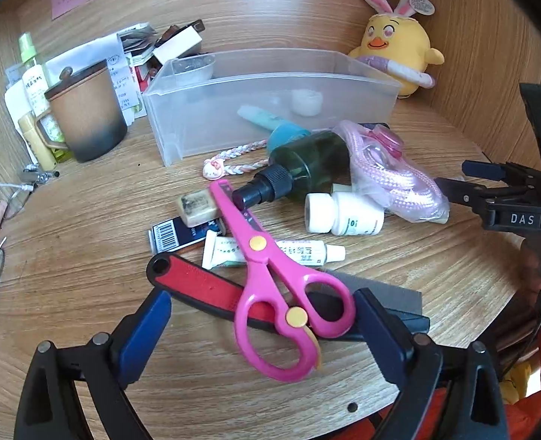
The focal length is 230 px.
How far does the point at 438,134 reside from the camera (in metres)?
0.276

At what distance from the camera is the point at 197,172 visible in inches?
7.80

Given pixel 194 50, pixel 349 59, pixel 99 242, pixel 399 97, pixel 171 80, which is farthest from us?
pixel 399 97

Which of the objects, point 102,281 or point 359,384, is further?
point 102,281

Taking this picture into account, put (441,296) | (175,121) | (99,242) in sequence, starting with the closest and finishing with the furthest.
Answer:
(441,296)
(99,242)
(175,121)

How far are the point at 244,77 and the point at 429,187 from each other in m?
0.162

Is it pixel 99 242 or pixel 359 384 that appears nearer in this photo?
pixel 359 384

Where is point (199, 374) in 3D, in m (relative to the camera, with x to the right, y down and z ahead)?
(-0.037, 0.081, 0.097)

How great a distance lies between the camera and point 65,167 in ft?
0.726

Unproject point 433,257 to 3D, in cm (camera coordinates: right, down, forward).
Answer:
(12.5, 2.7, 14.3)

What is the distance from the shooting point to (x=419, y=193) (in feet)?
0.389

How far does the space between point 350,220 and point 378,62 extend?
0.327 m

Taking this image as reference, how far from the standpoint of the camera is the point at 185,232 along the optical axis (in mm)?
146

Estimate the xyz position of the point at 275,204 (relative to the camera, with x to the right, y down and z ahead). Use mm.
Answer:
(4, -12, 174)

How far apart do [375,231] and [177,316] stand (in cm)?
13.4

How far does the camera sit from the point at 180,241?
14.2cm

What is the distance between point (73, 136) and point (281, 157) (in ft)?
0.818

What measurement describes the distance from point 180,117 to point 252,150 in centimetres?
7.8

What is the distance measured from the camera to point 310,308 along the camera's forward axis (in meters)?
0.102

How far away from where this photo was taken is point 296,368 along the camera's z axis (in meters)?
0.088

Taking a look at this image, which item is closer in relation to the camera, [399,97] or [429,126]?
[429,126]

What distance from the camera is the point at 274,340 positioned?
0.112 m

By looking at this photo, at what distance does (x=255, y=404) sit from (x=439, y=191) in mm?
177
